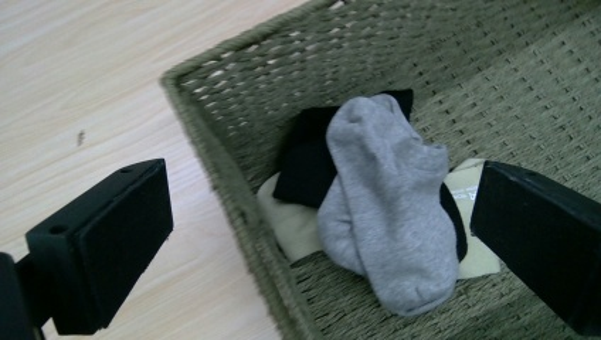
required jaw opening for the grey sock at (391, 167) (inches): 3.3
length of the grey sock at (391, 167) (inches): 6.0
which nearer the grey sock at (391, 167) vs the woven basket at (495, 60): grey sock
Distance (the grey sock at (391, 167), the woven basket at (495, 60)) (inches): 6.4
